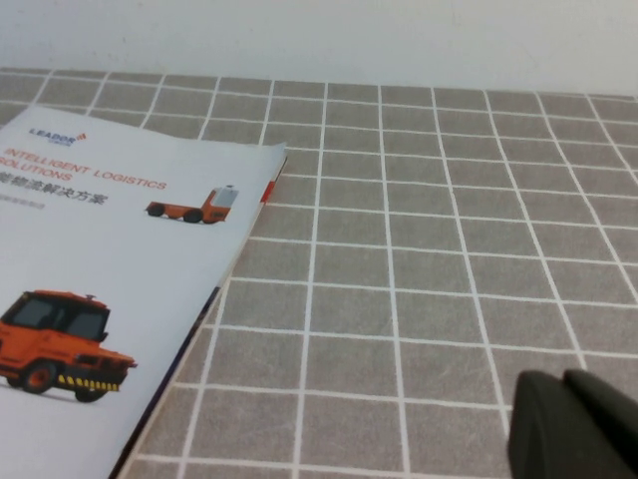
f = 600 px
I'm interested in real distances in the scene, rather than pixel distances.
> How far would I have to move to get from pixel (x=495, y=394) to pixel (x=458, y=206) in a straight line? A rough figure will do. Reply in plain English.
The distance from pixel (x=495, y=394) to pixel (x=458, y=206) is 15 centimeters.
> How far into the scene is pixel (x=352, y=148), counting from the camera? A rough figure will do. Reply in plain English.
Seen from the camera, pixel (x=352, y=148) lies at a depth of 46 centimeters.
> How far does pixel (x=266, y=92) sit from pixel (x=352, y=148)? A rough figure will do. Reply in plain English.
From pixel (x=352, y=148) to pixel (x=266, y=92) it is 11 centimeters.
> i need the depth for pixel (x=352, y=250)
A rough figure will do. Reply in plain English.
Pixel (x=352, y=250) sits 37 centimeters from the camera.
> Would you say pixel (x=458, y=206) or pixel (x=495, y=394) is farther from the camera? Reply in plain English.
Between pixel (x=458, y=206) and pixel (x=495, y=394), the more distant from the lens is pixel (x=458, y=206).
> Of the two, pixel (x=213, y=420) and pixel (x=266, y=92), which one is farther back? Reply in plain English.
Comparing pixel (x=266, y=92) and pixel (x=213, y=420), the more distant object is pixel (x=266, y=92).
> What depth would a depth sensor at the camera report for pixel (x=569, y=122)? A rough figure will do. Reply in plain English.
The depth at pixel (x=569, y=122) is 51 centimeters.
